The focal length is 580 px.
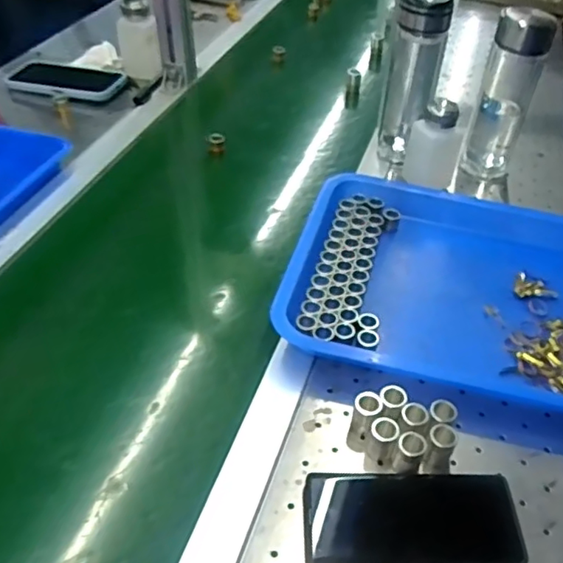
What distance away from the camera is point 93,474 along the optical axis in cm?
44.8

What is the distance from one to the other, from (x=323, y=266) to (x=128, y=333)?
0.665ft

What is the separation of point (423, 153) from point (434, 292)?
201mm

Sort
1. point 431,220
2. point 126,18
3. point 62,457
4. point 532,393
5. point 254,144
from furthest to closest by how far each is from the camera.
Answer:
point 254,144 → point 126,18 → point 431,220 → point 532,393 → point 62,457

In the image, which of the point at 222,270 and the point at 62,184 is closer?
the point at 62,184

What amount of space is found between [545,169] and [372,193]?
0.973 ft

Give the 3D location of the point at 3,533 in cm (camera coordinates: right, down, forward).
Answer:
(-19.5, 17.7, 40.8)

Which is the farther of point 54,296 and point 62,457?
point 54,296

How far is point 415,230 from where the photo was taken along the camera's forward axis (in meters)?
0.698

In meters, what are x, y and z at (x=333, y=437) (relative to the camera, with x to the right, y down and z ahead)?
(0.043, 0.130, 0.473)

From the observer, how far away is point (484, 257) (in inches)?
25.67

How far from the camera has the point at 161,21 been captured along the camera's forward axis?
35.44 inches

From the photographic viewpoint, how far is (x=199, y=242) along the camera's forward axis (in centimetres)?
110.0

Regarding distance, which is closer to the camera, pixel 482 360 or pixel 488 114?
pixel 482 360

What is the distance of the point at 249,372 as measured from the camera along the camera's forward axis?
530 millimetres

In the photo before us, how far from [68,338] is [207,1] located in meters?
0.913

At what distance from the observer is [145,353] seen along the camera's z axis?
1.804 feet

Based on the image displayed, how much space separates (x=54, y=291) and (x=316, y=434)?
11.60 inches

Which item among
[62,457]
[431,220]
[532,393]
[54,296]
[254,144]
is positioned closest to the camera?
[62,457]

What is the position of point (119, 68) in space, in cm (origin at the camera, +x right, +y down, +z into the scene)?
(-24.5, -32.0, 96.7)

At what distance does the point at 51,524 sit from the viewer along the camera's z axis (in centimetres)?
41.8

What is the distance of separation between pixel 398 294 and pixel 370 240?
69 millimetres

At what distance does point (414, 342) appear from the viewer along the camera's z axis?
1.865 ft
